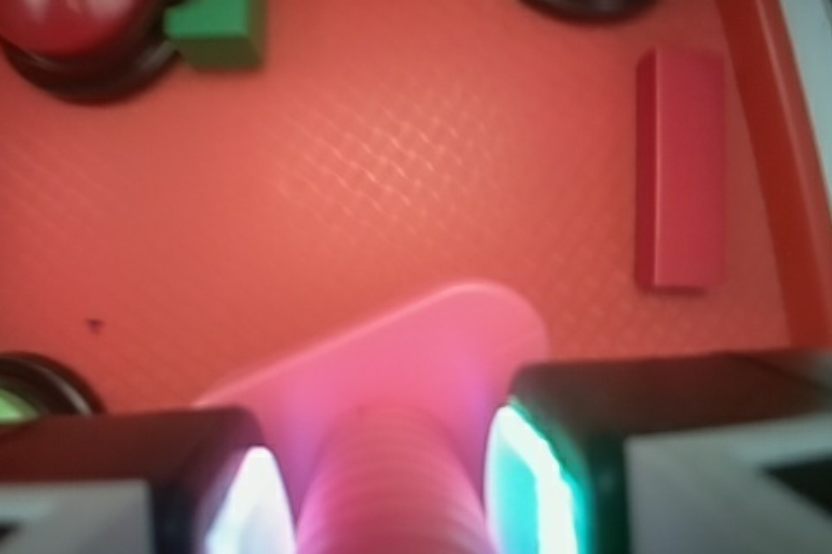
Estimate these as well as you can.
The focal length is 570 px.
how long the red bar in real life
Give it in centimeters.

9.2

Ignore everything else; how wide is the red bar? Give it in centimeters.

3.2

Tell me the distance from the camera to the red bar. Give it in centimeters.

21.3

